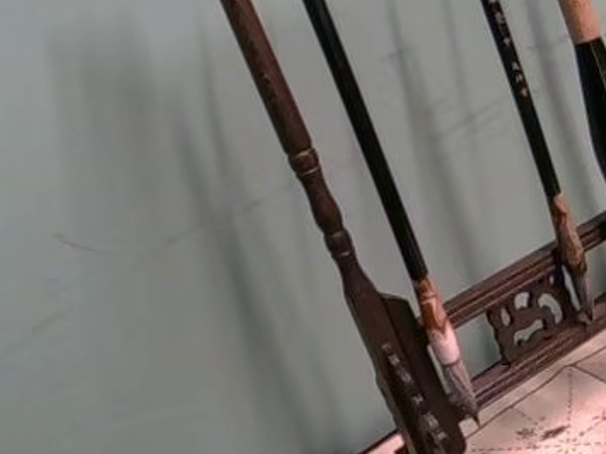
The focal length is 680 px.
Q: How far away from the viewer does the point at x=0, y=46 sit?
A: 463 mm
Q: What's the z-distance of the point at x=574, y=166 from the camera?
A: 619 mm
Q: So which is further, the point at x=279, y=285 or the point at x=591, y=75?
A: the point at x=279, y=285
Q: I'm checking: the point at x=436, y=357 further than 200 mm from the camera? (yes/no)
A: yes
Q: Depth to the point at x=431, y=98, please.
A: 556 mm
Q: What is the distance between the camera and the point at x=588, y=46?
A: 408 mm
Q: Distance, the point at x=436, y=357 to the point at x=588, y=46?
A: 214 mm
